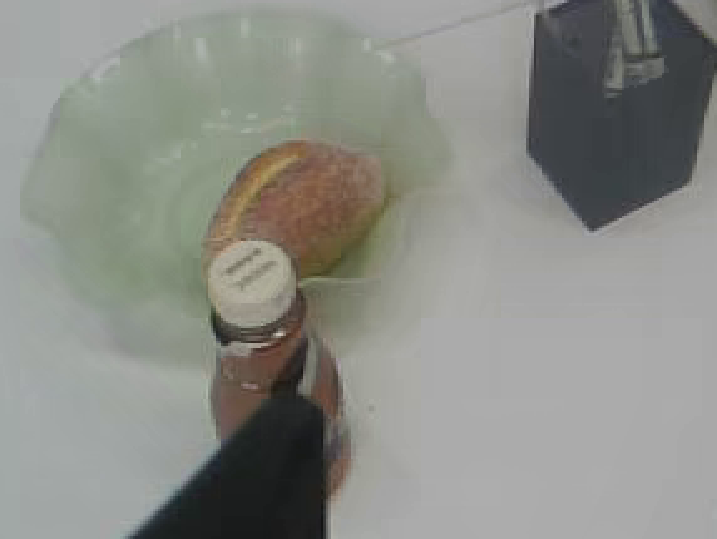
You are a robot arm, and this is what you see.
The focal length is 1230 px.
> From where the camera is, is the coffee @ 279,377 the more distant one compared to the bread @ 304,206?
no
> Estimate the distance between the camera and the point at 1,434. No need to be exact. Don't use digits.
sixty-four centimetres
> Estimate the camera's range to the plate @ 114,186. No need to be exact. Don't use digits.
sixty-nine centimetres
